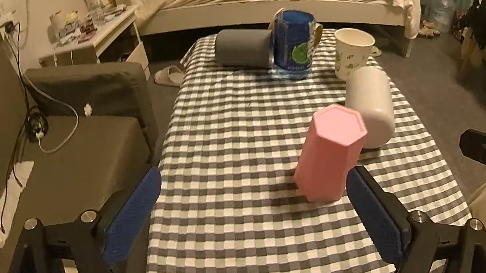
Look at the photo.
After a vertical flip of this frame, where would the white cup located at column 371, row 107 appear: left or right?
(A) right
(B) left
(A) right
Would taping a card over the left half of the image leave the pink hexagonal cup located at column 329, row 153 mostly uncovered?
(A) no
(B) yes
(B) yes
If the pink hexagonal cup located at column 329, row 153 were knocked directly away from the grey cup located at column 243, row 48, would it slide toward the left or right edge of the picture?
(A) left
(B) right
(B) right
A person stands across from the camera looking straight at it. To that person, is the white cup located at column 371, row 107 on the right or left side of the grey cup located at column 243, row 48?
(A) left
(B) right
(A) left
